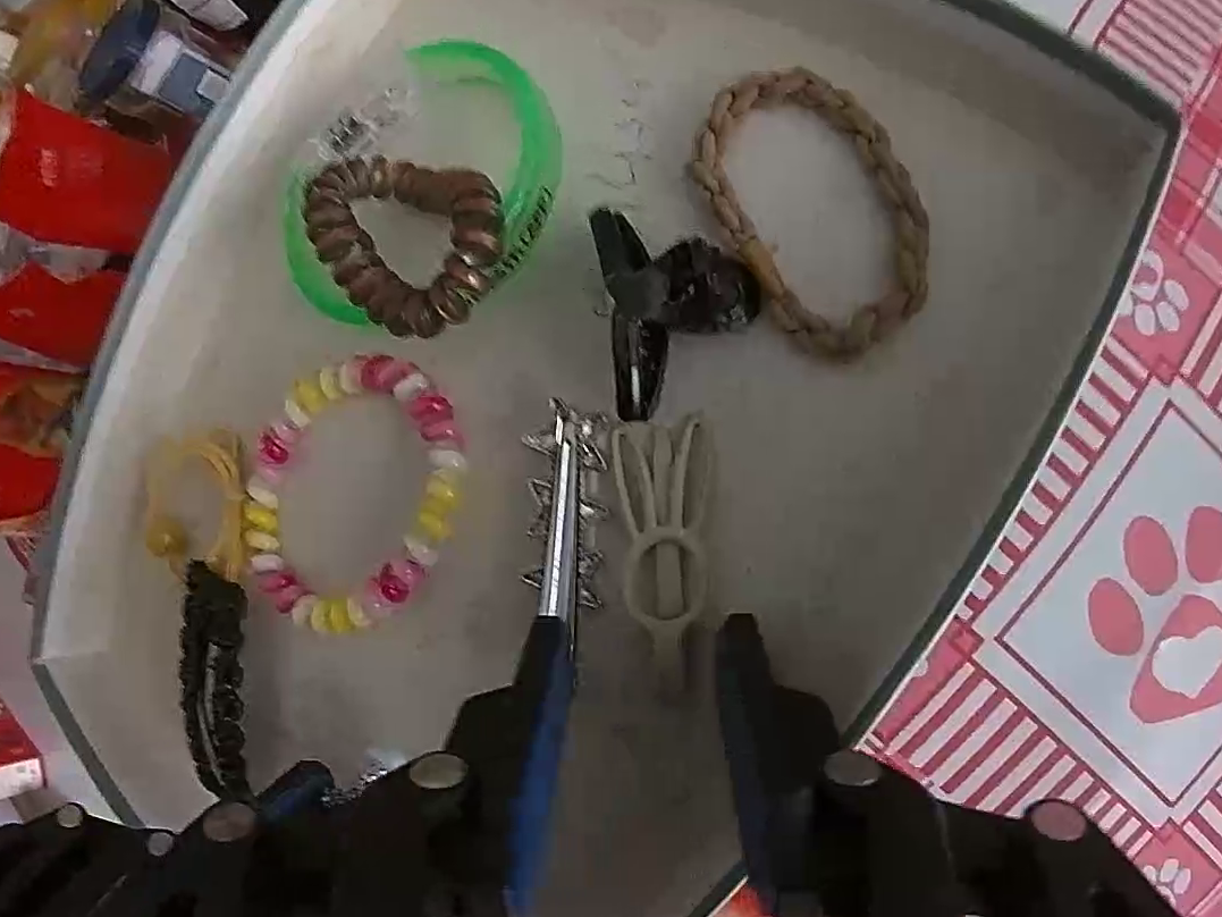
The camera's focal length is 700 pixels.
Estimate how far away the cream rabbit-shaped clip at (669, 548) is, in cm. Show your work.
Physical size ≈ 5.3 cm
Edges: (659, 425), (682, 687)
Apparent size = √((682 - 659)² + (687 - 425)²) = 263 px
Distance = focal length × physical size / apparent size = 700 × 5.3 / 263 = 14.1 cm
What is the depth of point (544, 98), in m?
0.142
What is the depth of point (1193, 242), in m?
0.111
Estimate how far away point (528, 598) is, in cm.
14.7
